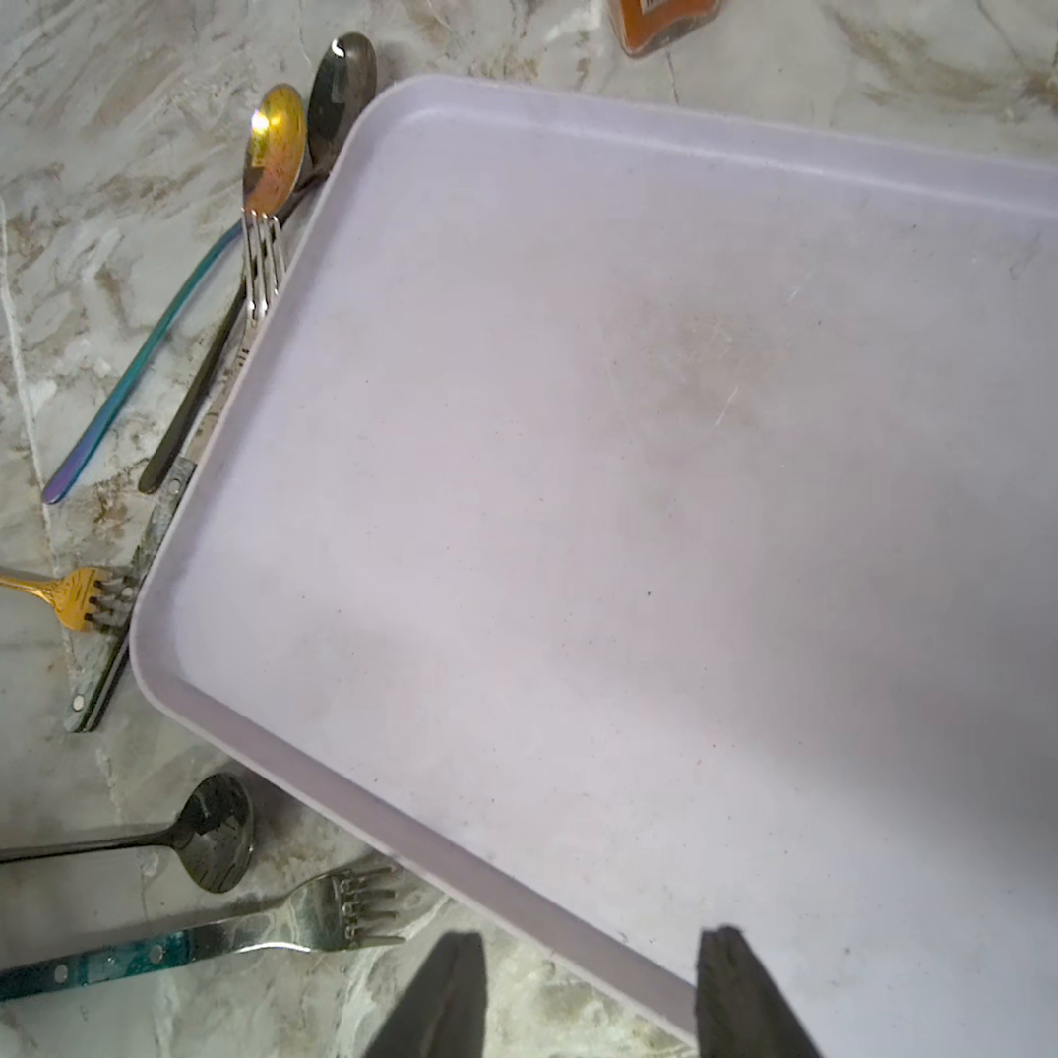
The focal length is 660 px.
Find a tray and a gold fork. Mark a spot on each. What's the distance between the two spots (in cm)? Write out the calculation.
Tray: pixel (813, 538), depth ≈ 21.4 cm
Gold fork: pixel (91, 600), depth ≈ 28.7 cm
Gap in the image plane ≈ 28.9 cm
Depth gap = 28.7 − 21.4 = 7.3 cm
Total distance = √(gap in the image plane² + depth gap²) = √(28.9² + 7.3²) = 29.8 cm
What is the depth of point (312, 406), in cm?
27.6
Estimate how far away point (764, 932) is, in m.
0.196
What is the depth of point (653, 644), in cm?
22.1
